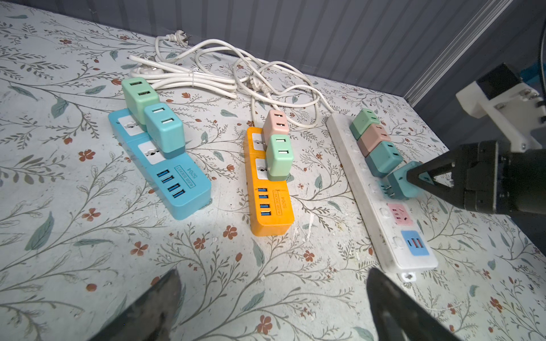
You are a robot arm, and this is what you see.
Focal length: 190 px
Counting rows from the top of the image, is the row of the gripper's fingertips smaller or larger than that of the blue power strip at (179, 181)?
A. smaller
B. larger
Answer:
B
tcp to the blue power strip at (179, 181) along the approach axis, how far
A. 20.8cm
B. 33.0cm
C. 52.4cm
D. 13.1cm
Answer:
D
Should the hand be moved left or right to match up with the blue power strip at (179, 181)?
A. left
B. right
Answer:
A
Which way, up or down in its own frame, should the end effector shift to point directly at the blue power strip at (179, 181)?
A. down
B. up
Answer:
A
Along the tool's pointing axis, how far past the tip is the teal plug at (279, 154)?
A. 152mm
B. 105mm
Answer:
A
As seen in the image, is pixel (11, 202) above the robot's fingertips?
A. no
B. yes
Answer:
B
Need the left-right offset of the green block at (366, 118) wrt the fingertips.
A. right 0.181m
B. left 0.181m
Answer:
A
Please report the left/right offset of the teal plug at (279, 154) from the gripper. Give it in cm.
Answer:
Right 1.0cm
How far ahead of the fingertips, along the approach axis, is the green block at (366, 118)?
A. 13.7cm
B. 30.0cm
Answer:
B
